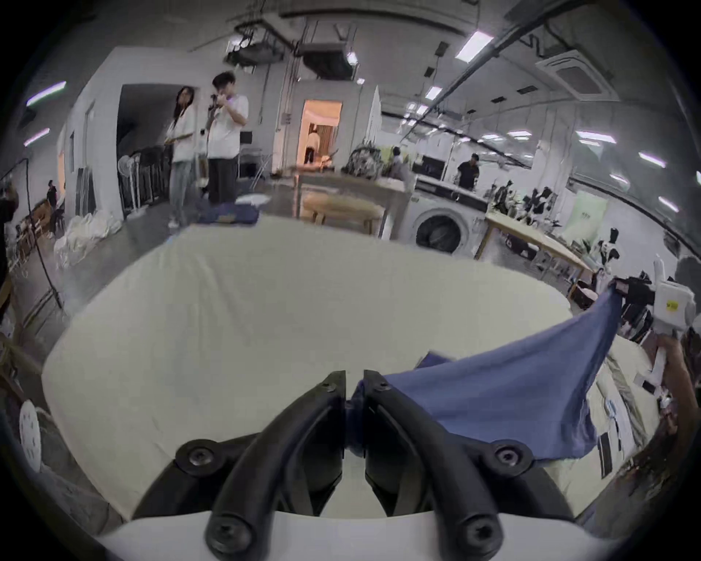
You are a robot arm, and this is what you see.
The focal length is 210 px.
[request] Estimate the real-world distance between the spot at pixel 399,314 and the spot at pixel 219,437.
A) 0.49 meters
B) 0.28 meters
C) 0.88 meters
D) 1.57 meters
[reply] A
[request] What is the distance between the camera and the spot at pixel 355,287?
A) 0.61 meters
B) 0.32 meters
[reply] A
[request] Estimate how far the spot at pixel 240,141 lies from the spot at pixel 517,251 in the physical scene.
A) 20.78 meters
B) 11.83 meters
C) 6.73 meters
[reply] C
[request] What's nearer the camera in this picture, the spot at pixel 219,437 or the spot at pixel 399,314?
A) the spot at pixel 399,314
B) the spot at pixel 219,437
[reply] B
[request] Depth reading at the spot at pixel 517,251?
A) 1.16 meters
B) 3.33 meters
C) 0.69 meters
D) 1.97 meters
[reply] B
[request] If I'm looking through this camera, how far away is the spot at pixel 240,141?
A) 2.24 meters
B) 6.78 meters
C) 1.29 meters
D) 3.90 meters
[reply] D
